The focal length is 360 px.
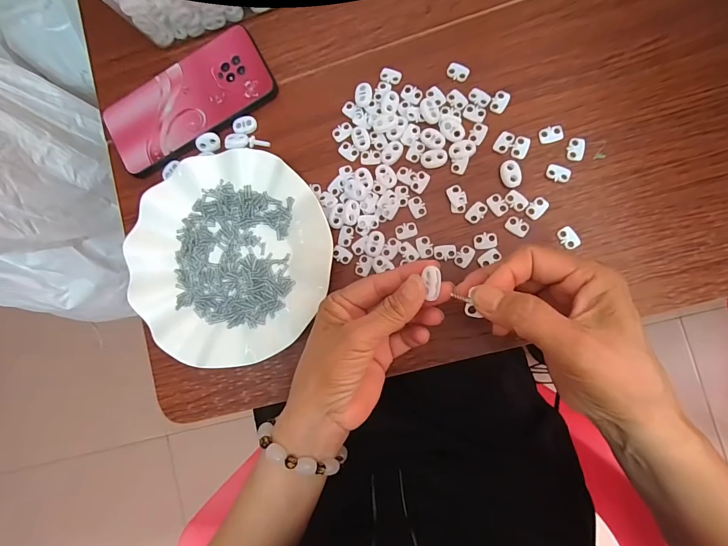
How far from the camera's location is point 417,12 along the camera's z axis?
0.34 metres

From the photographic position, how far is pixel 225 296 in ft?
1.07

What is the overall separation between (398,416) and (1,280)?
68.7cm

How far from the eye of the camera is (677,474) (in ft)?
0.68

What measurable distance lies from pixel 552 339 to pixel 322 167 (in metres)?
0.24

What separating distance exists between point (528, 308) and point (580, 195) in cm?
17.1

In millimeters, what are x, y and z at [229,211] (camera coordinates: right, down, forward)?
(-124, -56, 332)

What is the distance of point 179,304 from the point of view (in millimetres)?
326

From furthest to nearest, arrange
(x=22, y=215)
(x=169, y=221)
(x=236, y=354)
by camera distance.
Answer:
(x=22, y=215) > (x=169, y=221) > (x=236, y=354)

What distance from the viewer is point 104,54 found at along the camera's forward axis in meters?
0.39

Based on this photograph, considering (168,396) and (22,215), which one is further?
(22,215)

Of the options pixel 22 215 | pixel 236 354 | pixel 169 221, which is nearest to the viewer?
pixel 236 354

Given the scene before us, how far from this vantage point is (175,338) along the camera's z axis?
0.32 m

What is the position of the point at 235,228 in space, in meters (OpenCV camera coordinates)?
(-0.120, -0.041, 0.333)

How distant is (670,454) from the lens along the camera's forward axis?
199mm

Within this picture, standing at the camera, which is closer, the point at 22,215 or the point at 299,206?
the point at 299,206

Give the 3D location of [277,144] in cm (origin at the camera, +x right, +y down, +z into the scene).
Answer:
(-8.2, -12.0, 34.2)

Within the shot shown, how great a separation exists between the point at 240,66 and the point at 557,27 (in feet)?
0.93

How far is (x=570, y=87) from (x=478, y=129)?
84 mm

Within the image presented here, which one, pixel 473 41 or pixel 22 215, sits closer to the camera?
pixel 473 41

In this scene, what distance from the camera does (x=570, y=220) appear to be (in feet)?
1.01

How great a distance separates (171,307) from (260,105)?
8.14 inches

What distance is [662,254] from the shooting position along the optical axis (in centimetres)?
30.3
